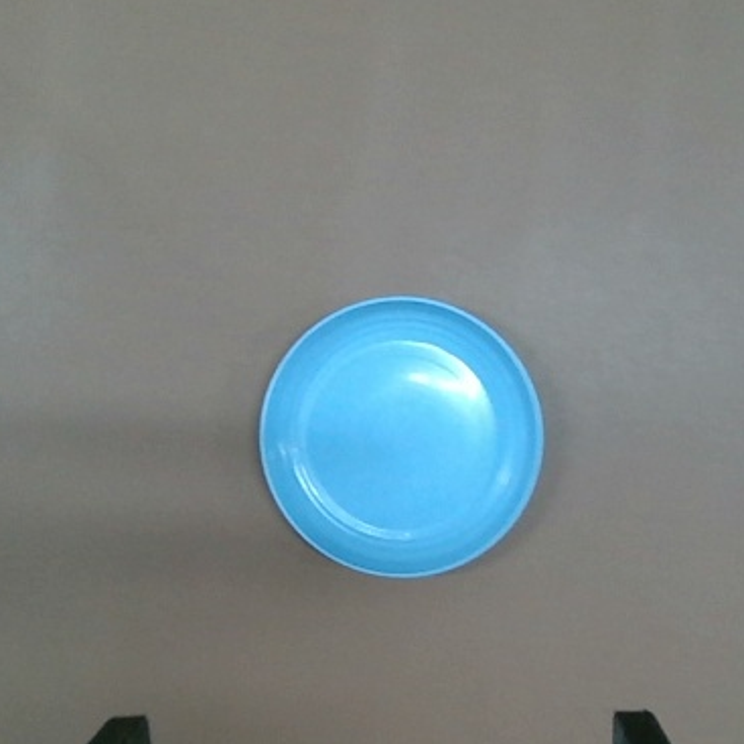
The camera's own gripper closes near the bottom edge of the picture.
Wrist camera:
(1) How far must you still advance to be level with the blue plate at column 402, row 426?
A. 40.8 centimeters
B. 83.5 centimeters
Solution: A
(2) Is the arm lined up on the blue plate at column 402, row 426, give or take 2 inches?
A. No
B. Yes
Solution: B
